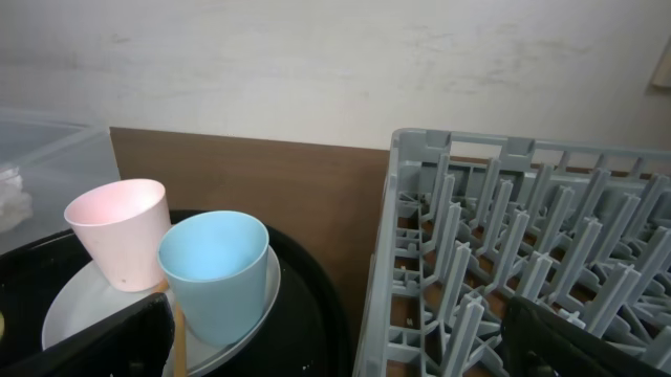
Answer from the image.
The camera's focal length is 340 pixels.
Should someone push the pink cup at (x=99, y=209) rightward, as the camera sees it, to bring it within the gripper's reach?
=> yes
To pan the camera from the small blue cup at (x=213, y=249) toward the pink cup at (x=99, y=209), which way should it not turn, left or right?
=> right
